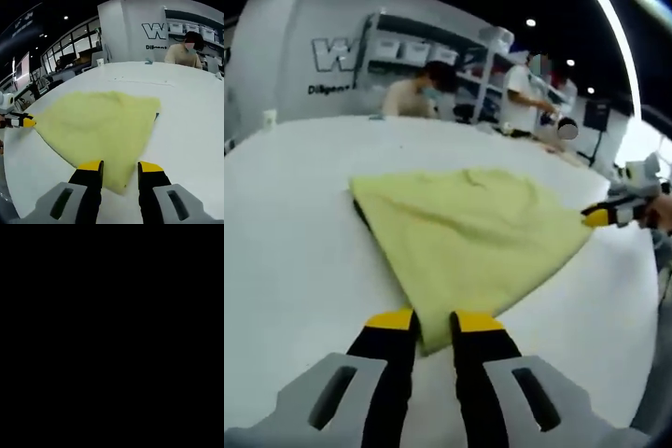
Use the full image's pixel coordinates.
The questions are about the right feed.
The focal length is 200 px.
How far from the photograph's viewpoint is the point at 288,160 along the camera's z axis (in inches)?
10.68

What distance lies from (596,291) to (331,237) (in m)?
0.300

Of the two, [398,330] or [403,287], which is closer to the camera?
[398,330]

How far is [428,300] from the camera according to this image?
5.03 inches

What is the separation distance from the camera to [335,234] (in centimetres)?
16.7

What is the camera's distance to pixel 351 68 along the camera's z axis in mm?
1658

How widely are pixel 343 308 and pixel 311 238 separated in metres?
0.081

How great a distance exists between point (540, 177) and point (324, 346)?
573mm

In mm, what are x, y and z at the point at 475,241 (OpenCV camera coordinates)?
(27, 17, 192)

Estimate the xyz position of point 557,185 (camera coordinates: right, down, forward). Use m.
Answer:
(0.319, -0.111, 0.505)

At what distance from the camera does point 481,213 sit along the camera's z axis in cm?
23.3

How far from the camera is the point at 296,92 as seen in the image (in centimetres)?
141.0

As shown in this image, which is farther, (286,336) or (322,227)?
(322,227)

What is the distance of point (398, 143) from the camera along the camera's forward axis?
451mm

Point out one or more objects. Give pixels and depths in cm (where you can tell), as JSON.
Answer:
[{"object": "white table", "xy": [251, 262]}, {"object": "pale yellow garment", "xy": [465, 234], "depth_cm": 19.6}]

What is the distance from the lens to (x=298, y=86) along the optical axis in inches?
54.17

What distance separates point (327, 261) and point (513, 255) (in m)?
0.171

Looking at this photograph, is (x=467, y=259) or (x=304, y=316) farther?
(x=467, y=259)
